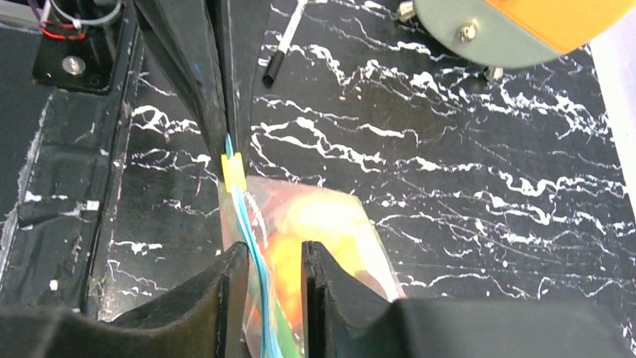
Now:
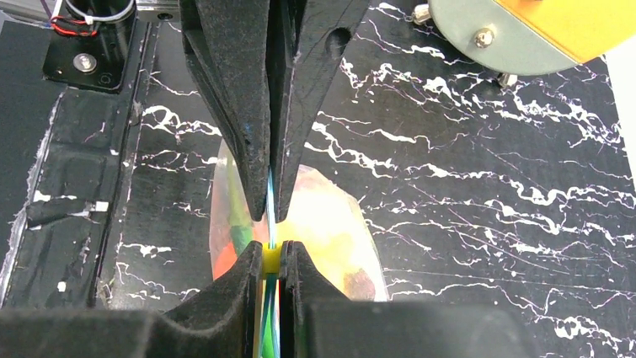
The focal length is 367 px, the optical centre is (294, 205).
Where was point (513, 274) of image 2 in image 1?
[505, 264]
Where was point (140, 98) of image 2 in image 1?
[129, 100]
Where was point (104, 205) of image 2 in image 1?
[95, 204]
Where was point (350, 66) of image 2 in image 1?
[336, 63]
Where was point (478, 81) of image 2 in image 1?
[465, 75]
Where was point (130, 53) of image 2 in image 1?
[118, 55]
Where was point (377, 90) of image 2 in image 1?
[364, 86]
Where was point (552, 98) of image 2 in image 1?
[538, 91]
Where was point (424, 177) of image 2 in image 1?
[413, 170]
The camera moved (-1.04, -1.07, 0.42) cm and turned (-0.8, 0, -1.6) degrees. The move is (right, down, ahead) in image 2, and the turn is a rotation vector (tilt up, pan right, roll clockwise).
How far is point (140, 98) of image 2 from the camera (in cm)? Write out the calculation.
Match in image 1: (129, 100)
Lens distortion: small
Without the rotation = (129, 100) rotated by (0.8, 0, 1.6) degrees = (131, 90)
Parallax in x = 131 − 140 = -9 px, too small to triangulate
Depth by eye ≈ 36.6 cm
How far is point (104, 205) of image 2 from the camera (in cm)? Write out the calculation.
Match in image 1: (95, 204)
Lens distortion: small
Without the rotation = (95, 204) rotated by (0.8, 0, 1.6) degrees = (95, 193)
Parallax in y = 193 − 205 = -12 px
Pixels from centre = 193 − 205 = -12 px
Depth = (focal length × move down − pixels from centre × move ahead) / parallax = (367 × (-1.07) − (-12) × 0.42) / (-12) = (-392.69 − (-5.04)) / (-12) = -387.65 / (-12) = 32.3 cm
